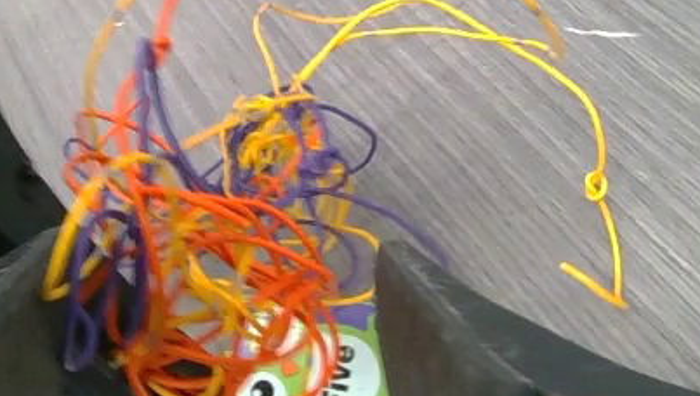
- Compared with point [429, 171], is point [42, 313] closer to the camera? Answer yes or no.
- yes
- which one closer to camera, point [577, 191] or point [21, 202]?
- point [21, 202]
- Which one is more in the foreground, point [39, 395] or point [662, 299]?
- point [39, 395]
